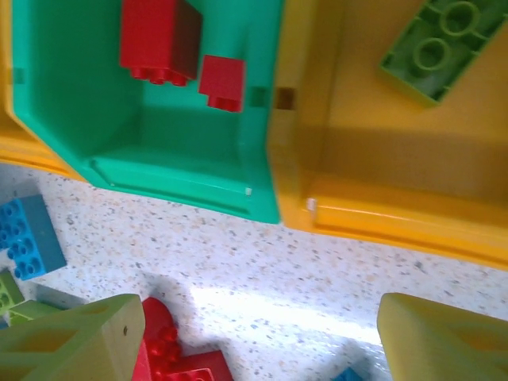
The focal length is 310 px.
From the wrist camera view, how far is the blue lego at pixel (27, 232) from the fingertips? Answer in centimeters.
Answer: 23.4
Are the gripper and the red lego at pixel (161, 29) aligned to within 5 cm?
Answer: Nope
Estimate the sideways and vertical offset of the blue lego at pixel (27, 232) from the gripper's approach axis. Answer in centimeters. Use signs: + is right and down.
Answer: (-18.1, 6.2)
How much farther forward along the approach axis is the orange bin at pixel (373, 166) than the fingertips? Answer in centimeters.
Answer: 8.7
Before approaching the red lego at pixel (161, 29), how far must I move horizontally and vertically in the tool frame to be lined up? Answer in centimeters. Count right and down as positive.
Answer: (-5.1, -7.8)
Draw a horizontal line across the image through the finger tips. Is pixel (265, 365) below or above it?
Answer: Below
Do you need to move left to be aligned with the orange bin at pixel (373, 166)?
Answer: Nope
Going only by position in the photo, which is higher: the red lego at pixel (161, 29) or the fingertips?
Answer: The red lego at pixel (161, 29)
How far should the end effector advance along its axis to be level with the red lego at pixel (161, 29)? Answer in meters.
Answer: 0.113
